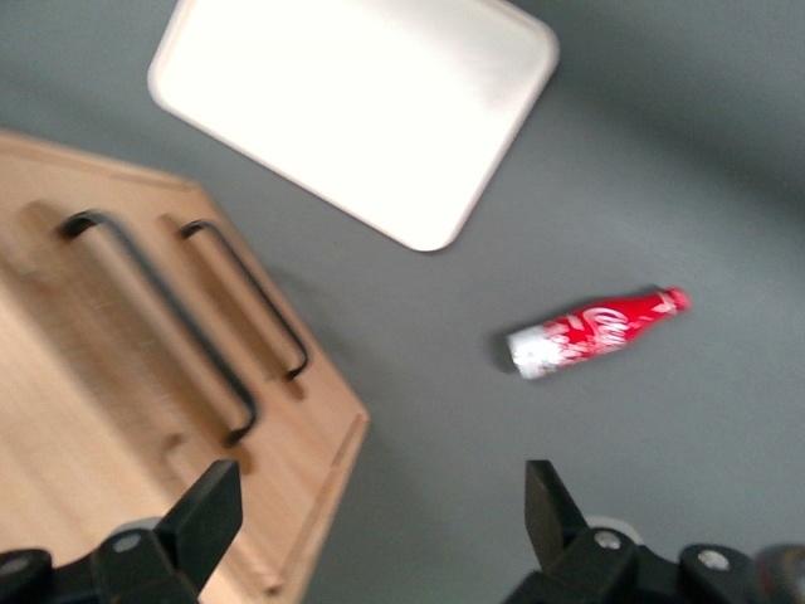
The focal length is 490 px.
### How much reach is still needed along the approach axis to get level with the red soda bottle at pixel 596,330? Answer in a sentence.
The approach depth from the fingertips to the red soda bottle at pixel 596,330 is about 0.361 m.

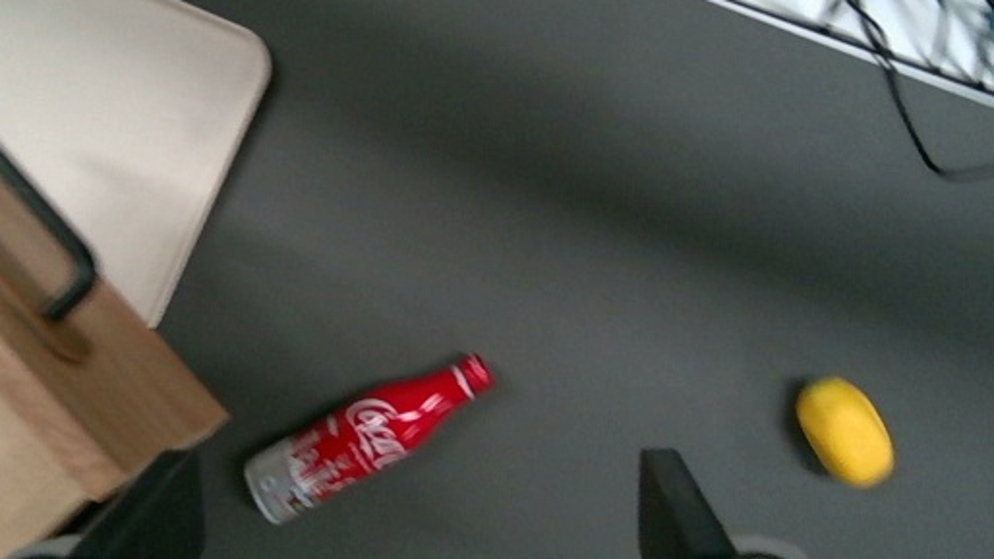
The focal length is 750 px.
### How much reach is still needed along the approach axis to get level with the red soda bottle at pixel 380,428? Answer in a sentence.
The approach depth from the fingertips to the red soda bottle at pixel 380,428 is about 0.371 m.

